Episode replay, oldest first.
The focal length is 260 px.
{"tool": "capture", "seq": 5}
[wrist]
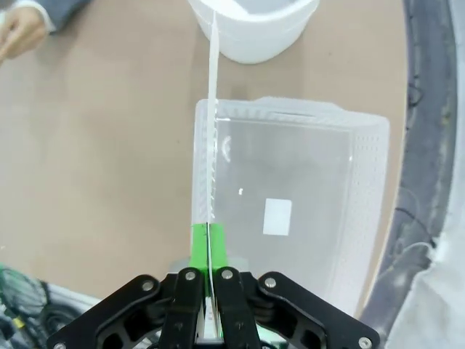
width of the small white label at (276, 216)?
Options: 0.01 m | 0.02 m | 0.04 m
0.04 m
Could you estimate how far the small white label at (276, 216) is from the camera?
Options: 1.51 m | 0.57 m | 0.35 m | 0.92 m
0.35 m
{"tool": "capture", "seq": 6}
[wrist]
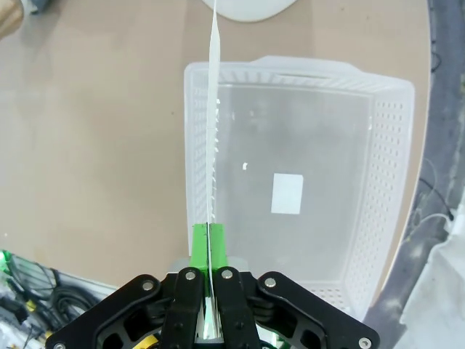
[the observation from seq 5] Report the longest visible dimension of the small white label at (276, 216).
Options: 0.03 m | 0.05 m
0.05 m
